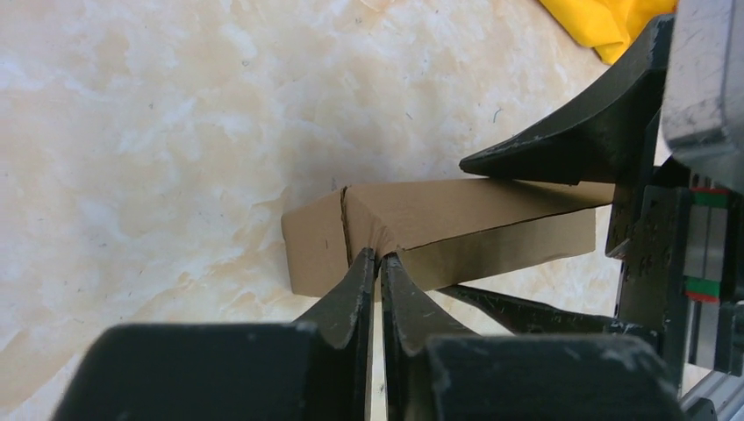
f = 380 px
### Relative to my fingertips, how far to the side is the cardboard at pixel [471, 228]? Give it in meters. Count right as positive.
0.039

### How far back from the lens is the cardboard? Give it in meters.
0.160

